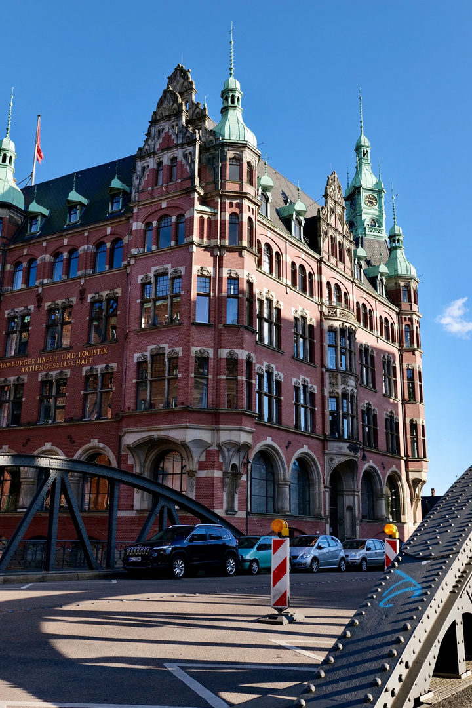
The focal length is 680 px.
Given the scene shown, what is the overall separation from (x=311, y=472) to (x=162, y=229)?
1501 centimetres

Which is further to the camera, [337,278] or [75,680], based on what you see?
[337,278]

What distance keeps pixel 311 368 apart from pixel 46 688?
32837mm

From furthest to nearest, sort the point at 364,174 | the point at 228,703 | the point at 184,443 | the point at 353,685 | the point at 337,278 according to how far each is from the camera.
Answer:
the point at 364,174 > the point at 337,278 > the point at 184,443 > the point at 228,703 > the point at 353,685

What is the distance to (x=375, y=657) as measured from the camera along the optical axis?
3.27 meters

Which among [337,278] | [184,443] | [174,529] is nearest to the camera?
[174,529]

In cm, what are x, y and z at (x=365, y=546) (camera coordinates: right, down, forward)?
(558, 829, 2916)

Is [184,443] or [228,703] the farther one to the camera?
[184,443]

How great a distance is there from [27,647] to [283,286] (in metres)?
30.1

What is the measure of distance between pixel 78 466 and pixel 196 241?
1519 cm

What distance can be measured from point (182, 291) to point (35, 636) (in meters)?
23.8

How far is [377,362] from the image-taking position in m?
46.7

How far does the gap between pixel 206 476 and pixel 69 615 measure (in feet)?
62.3

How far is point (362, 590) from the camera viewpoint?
638 inches

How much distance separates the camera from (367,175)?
221 feet

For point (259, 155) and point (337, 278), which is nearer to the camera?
point (259, 155)

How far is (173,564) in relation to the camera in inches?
774

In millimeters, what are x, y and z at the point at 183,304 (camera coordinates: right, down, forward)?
(-2411, -2261, 30922)

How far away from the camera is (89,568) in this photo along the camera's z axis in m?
19.8

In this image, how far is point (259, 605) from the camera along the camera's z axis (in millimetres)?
12297

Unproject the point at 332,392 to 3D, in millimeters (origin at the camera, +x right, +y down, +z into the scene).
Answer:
(5522, 2190, 38656)

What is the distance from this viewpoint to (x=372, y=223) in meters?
63.2

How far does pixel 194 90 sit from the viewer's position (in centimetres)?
3512
